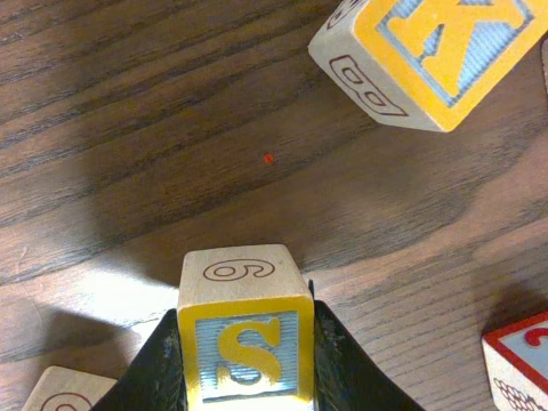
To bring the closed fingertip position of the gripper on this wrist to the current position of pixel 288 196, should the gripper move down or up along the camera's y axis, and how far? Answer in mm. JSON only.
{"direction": "up", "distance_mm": 37}

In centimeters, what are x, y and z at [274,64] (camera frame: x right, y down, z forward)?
(0.0, -3.6, 9.6)

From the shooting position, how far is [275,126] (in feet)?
0.329

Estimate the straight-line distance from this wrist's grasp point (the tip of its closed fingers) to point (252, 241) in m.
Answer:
0.028

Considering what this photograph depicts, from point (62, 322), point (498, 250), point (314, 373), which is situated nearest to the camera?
point (314, 373)

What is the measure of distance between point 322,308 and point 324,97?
0.179ft

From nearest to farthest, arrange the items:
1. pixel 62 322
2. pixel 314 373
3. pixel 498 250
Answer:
1. pixel 314 373
2. pixel 62 322
3. pixel 498 250

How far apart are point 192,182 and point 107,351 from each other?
59 mm

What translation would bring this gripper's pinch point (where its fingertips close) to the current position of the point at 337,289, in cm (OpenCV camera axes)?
(2.9, -0.8, 2.3)

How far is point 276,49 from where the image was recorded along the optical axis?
3.74 inches

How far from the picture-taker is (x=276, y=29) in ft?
0.307

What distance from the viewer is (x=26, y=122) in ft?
0.288

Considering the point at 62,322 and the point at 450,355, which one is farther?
the point at 450,355

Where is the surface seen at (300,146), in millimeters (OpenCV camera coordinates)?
(7, -16, 103)

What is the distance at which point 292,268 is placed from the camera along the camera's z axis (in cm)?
9.5

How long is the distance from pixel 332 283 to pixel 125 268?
6.3 centimetres

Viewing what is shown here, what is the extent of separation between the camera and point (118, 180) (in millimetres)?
96

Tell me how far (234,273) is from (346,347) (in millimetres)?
33

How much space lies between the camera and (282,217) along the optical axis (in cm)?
10.8

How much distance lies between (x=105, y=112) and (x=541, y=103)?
12.2cm

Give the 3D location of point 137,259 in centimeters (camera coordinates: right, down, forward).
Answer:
(-3.9, 1.6, 10.3)

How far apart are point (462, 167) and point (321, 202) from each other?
0.043 metres

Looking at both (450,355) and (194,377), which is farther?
(450,355)

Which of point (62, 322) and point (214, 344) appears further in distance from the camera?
point (62, 322)

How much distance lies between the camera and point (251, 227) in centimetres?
10.7

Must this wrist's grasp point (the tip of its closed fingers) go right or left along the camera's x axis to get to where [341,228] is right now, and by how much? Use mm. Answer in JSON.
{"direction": "right", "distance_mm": 29}

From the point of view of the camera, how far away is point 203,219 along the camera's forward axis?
0.103 metres
